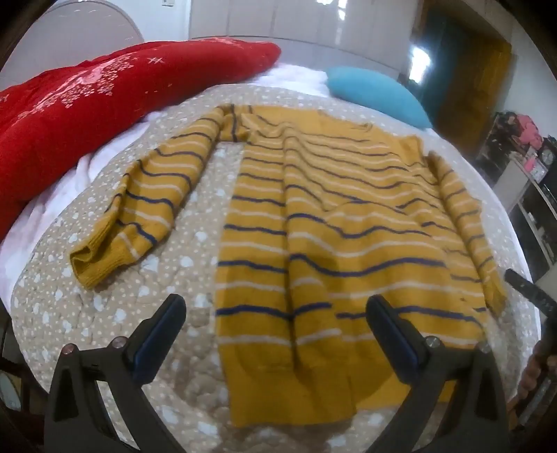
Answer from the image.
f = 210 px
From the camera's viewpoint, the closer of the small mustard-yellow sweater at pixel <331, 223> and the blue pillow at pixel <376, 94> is the small mustard-yellow sweater.
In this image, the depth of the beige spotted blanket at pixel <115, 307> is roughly five inches.
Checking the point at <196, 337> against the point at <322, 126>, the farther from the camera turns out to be the point at <322, 126>.
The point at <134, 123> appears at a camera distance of thirteen inches.
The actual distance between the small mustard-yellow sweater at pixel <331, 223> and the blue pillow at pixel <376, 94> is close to twenty-seven inches.
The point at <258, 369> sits five inches from the camera.
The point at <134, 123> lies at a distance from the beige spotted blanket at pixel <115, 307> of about sixteen inches.
